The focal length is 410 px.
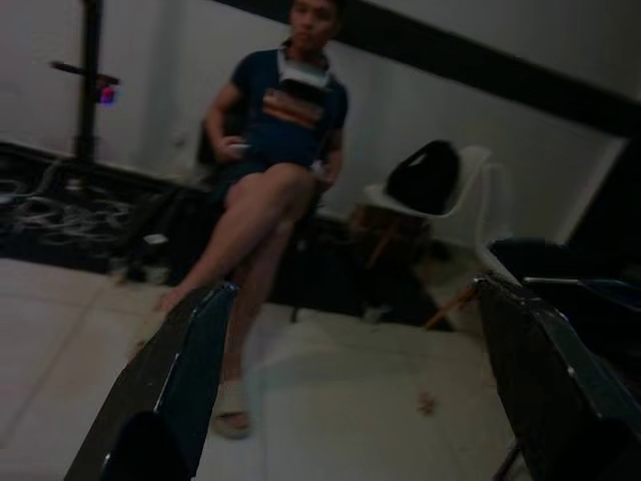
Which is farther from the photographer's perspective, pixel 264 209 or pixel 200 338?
pixel 264 209

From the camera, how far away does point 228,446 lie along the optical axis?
0.958 metres

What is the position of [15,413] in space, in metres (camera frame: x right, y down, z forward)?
(-0.685, 0.393, 0.900)

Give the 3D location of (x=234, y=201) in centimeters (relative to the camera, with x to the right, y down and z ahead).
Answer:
(-23.7, -9.5, 109.2)

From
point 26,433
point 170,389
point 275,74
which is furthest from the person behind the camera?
point 275,74

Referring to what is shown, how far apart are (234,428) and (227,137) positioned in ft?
2.830

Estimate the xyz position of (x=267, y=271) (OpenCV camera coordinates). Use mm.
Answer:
(-145, 89, 1074)

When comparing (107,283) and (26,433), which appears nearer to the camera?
(26,433)

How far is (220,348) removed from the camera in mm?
95

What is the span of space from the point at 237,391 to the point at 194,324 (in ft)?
3.500

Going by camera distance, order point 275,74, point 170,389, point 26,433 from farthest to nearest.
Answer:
point 275,74, point 26,433, point 170,389

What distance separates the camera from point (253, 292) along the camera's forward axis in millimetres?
1073

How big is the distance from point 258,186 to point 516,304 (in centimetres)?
97.6

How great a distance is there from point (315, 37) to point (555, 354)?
137.7 cm

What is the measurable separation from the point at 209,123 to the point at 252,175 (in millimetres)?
361

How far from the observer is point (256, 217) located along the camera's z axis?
0.994 m

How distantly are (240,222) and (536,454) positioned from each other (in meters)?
0.948

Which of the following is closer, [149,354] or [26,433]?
[149,354]

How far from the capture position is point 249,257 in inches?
41.24

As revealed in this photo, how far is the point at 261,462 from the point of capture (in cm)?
94.4

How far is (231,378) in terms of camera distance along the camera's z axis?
1.083 metres

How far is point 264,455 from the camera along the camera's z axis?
37.83 inches

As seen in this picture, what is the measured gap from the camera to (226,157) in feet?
4.270
